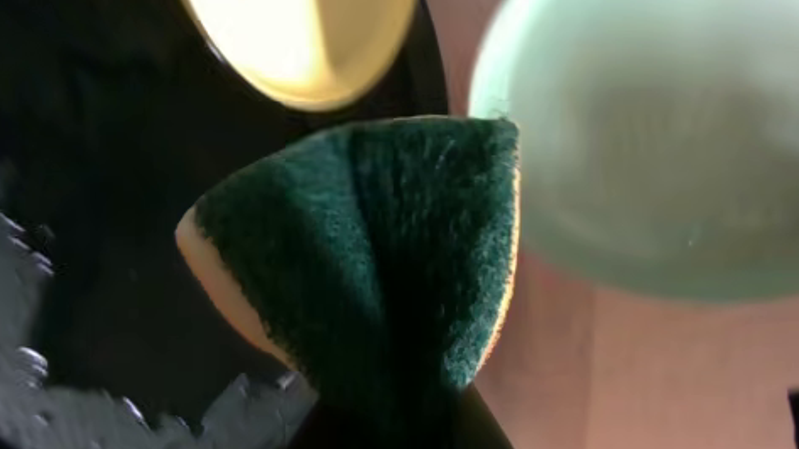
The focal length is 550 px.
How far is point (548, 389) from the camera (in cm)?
75.4
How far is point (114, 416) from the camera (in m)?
0.23
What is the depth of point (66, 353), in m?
0.21
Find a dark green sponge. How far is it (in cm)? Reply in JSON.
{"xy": [362, 228], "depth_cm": 8.2}
